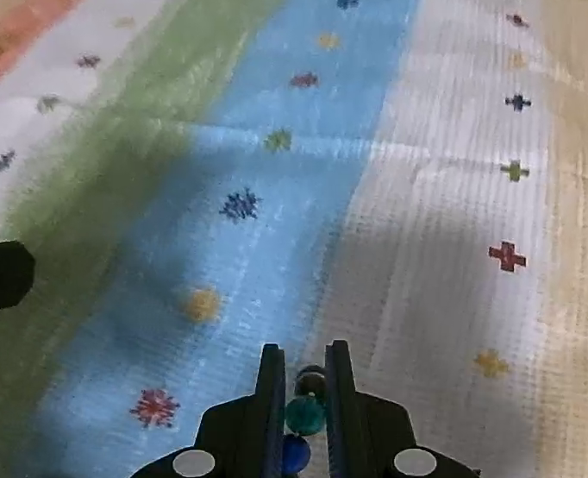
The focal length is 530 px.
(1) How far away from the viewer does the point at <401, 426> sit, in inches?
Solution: Maybe 3.6 inches.
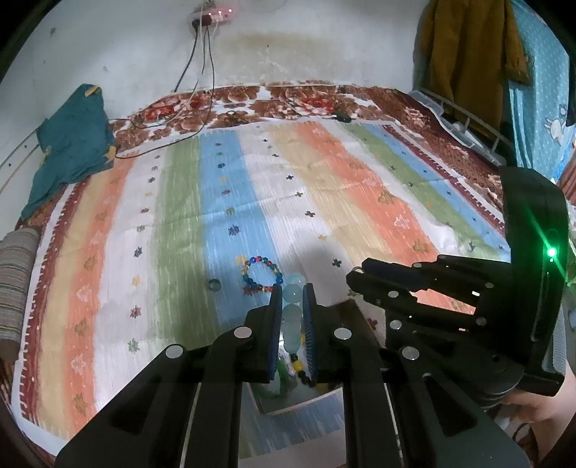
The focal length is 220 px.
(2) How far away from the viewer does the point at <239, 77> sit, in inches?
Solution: Maybe 30.8 inches.
